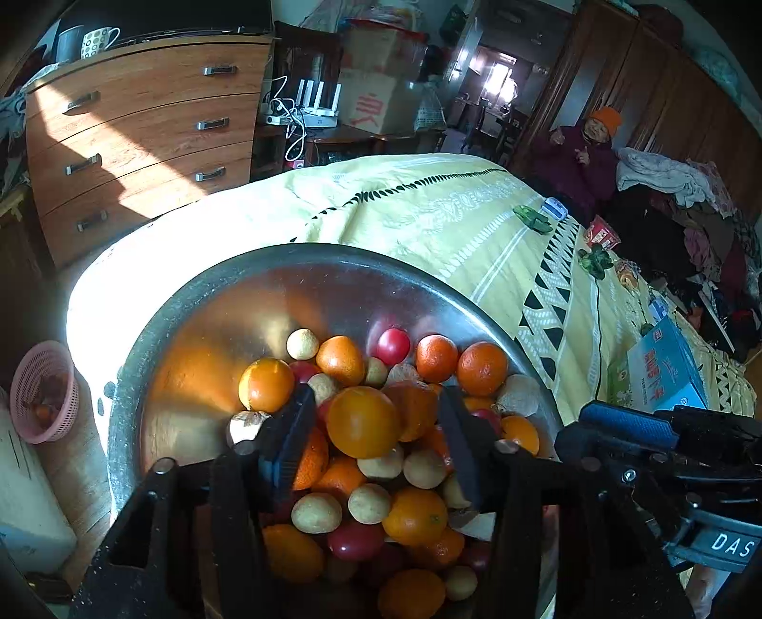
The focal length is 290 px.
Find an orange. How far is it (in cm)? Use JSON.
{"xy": [482, 364], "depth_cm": 20.6}
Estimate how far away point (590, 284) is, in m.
0.570
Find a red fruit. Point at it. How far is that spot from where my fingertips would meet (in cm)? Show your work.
Where the fingertips would meet: at (380, 393), depth: about 13.1 cm
Red fruit: at (393, 346), depth: about 23.6 cm
Forward = object depth - fingertip depth = 23.6 - 13.1 = 10.5 cm
Right of the fingertips: about 1.0 cm
Down from the fingertips: about -1.1 cm
Total distance = sqrt(forward^2 + right^2 + down^2) = sqrt(10.5^2 + 1.0^2 + (-1.1)^2) = 10.6 cm
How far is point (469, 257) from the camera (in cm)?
42.4
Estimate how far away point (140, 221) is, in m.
0.629
